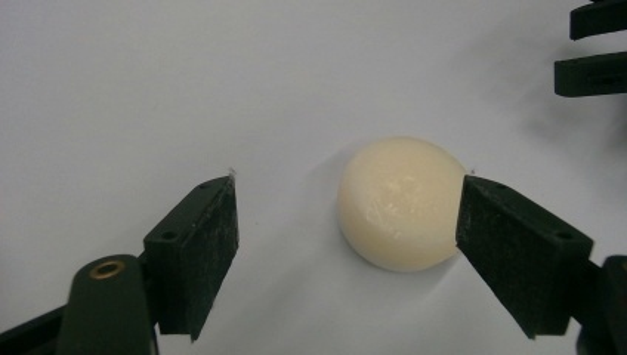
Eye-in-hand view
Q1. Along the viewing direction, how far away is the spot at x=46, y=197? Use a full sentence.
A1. The z-distance from the camera to the spot at x=46, y=197 is 17.3 centimeters.

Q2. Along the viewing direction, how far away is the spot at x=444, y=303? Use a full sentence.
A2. The z-distance from the camera to the spot at x=444, y=303 is 15.5 centimeters.

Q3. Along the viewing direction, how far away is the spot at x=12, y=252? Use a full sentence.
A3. The z-distance from the camera to the spot at x=12, y=252 is 15.6 centimeters.

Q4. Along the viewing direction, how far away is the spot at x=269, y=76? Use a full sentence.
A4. The z-distance from the camera to the spot at x=269, y=76 is 23.9 centimeters.

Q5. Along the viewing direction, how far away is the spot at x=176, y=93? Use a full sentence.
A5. The z-distance from the camera to the spot at x=176, y=93 is 22.3 centimeters.

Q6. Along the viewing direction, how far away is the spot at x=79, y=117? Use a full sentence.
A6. The z-distance from the camera to the spot at x=79, y=117 is 20.6 centimeters.

